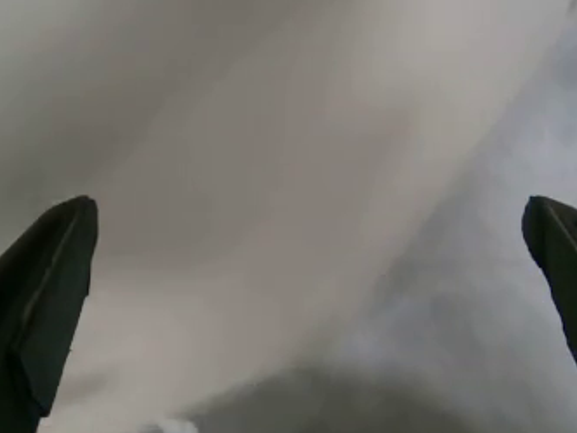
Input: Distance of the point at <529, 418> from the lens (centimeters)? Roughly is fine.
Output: 65 cm
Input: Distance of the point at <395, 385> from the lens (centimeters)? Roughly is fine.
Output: 71 cm
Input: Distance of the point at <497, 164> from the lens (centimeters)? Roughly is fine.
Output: 70 cm
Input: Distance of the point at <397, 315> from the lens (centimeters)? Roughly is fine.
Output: 72 cm
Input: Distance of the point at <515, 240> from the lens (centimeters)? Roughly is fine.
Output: 69 cm
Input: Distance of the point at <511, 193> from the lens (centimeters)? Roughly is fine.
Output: 69 cm
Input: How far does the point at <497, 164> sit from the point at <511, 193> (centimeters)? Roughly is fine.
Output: 4 cm
